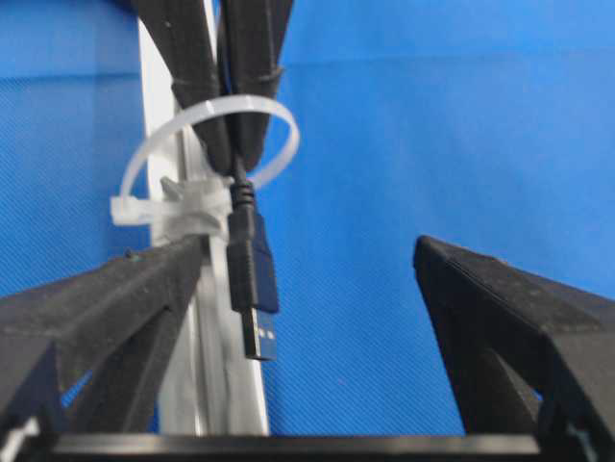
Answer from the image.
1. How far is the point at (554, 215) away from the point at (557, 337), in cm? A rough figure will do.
17
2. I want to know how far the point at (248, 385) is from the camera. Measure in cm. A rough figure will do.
17
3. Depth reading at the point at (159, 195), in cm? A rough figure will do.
19
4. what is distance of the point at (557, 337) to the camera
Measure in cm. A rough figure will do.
8
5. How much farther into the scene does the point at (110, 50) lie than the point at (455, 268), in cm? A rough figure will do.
15
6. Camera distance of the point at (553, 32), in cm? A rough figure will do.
30
